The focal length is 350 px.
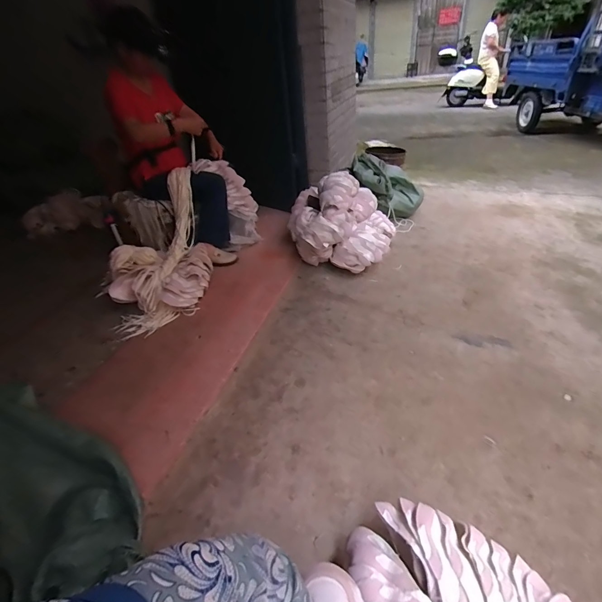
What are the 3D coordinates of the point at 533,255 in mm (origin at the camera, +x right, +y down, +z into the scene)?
(1290, -255, 1919)

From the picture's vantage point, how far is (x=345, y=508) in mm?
877

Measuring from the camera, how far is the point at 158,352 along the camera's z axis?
1.377m

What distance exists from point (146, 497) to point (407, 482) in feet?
2.258

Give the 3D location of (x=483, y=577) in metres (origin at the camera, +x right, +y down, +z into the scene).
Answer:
(0.335, 0.508, 0.635)

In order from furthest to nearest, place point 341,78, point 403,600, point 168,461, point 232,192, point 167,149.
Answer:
point 341,78
point 232,192
point 167,149
point 168,461
point 403,600

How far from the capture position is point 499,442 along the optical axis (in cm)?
100.7

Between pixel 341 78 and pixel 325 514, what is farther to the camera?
pixel 341 78

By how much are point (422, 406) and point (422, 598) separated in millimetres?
563

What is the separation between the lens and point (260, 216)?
2.432m

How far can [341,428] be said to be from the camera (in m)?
1.068

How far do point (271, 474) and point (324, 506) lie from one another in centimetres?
17.5

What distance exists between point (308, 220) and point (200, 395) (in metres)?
1.025

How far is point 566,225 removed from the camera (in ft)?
7.396

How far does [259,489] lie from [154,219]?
4.663 ft

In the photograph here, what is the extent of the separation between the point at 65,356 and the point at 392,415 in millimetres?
1251

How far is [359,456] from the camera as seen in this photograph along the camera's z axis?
986 mm

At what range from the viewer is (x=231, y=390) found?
4.015 feet

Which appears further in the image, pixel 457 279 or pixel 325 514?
pixel 457 279

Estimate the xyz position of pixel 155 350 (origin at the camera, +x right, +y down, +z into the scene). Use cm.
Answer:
(-58.4, 19.6, 138.3)

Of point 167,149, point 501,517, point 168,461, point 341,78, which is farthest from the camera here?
point 341,78

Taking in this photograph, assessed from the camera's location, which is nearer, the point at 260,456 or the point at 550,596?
the point at 550,596

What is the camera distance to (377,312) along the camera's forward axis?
152.7cm
